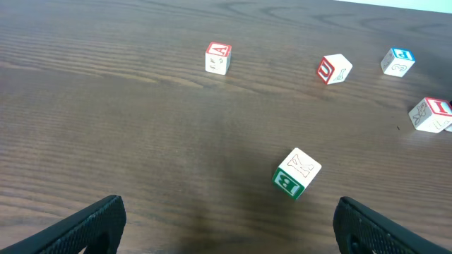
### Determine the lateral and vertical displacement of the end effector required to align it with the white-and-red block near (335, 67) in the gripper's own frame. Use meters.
0.146 metres right, then 0.009 metres up

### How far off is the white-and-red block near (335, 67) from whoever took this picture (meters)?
0.310 metres

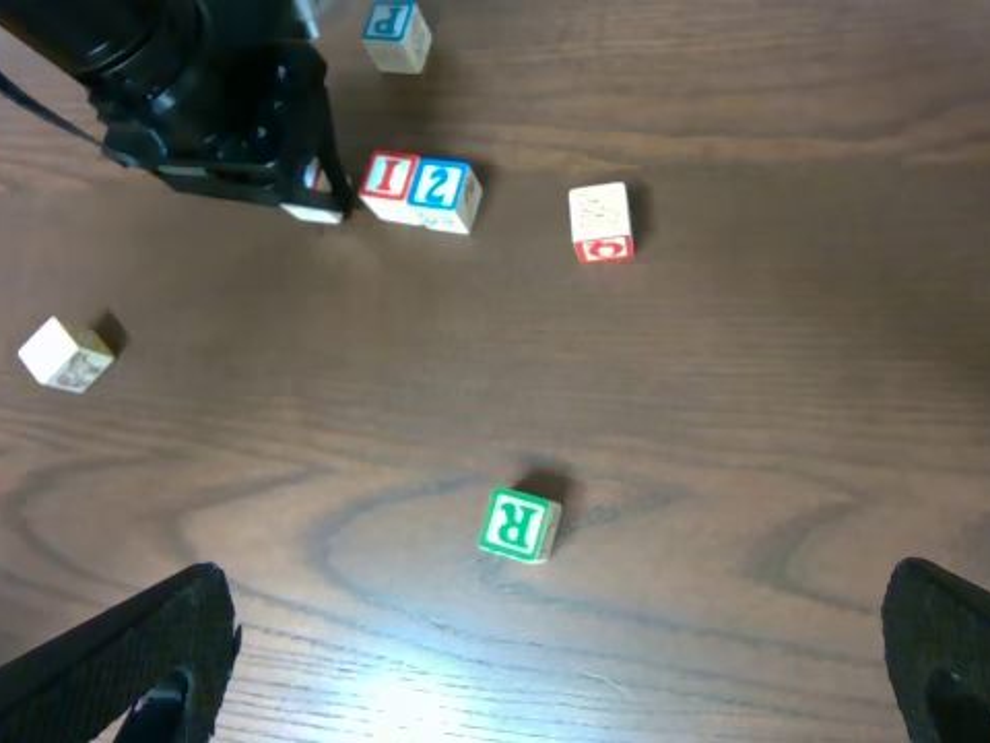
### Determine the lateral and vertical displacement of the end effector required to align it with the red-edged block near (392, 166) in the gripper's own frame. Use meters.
0.090 metres left, then 0.019 metres up

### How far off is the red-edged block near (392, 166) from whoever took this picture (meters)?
0.376 metres

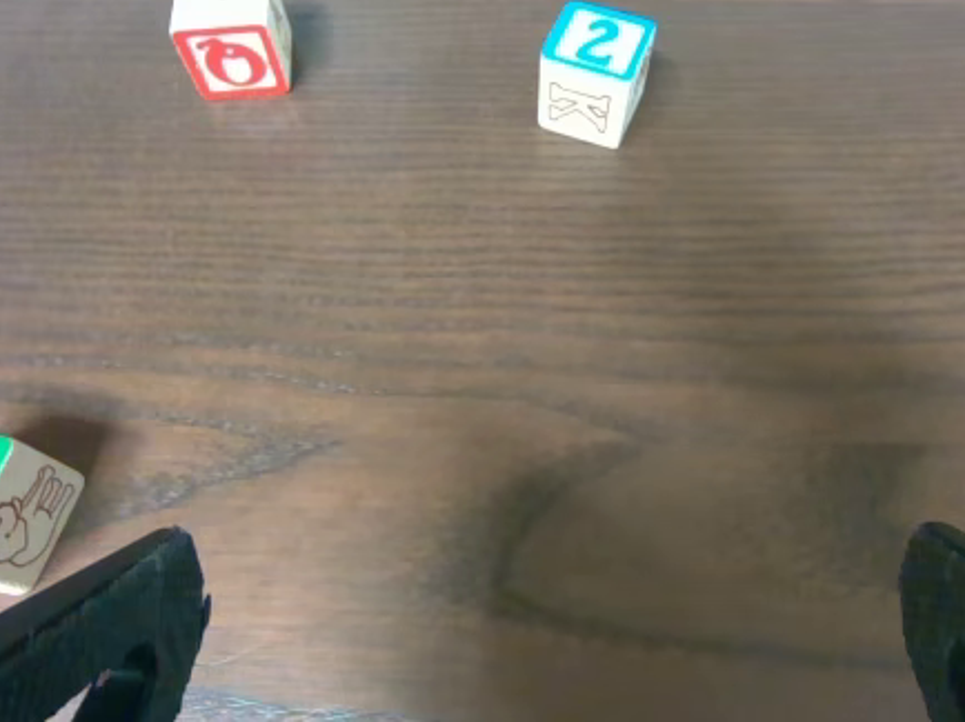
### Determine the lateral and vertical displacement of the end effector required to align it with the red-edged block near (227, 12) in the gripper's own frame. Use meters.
0.099 metres left, then 0.066 metres up

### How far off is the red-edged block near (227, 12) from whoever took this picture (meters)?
0.224 metres

